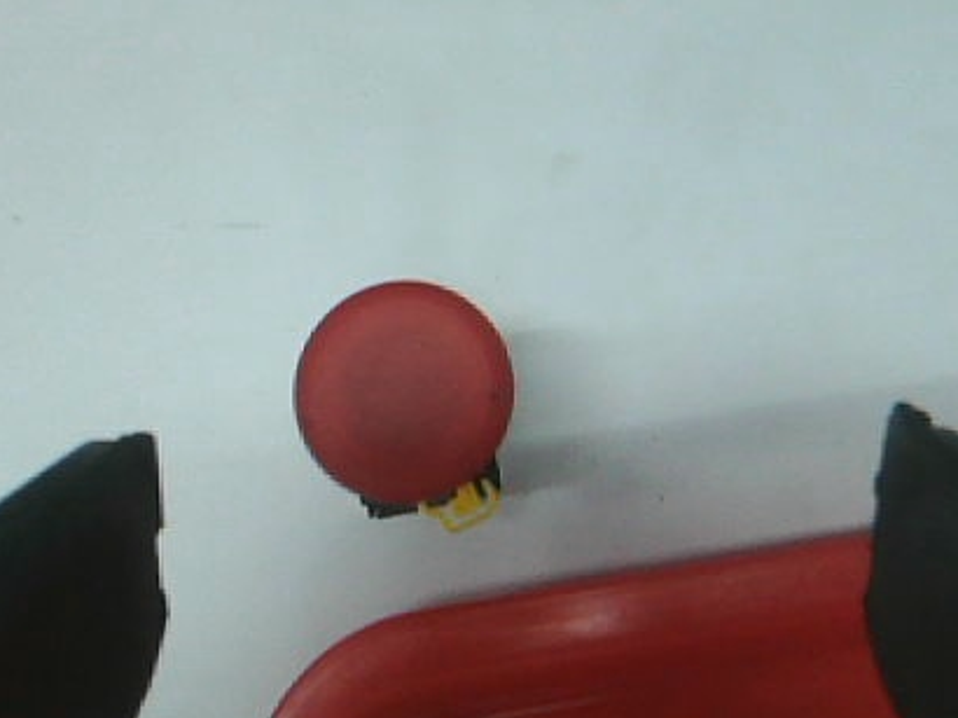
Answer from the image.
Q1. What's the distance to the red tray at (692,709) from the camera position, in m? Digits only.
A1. 0.258

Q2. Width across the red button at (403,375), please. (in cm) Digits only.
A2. 3.9

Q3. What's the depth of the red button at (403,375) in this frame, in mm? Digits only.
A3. 205

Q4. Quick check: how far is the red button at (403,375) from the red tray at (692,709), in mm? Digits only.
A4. 114

